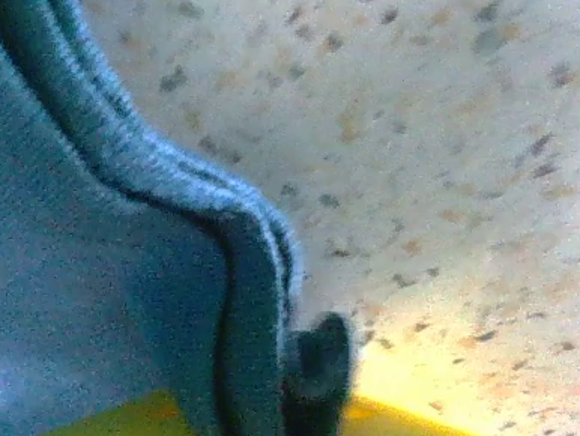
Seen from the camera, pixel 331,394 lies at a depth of 3.3 inches.
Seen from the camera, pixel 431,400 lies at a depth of 3.7 inches.
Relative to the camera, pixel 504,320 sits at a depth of 3.2 inches.
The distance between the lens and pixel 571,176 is 2.7 inches.
